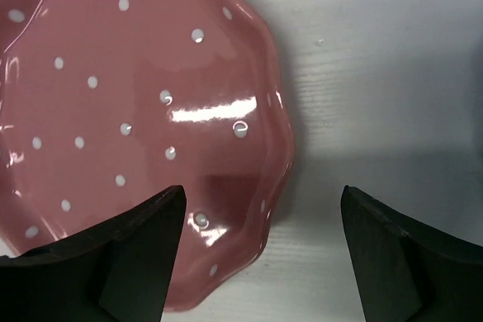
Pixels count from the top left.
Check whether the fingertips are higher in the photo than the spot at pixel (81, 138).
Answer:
No
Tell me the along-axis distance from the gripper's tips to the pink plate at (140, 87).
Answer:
About 2.2 in
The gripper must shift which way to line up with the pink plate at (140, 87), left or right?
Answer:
Left
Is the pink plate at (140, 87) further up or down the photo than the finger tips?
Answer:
Up
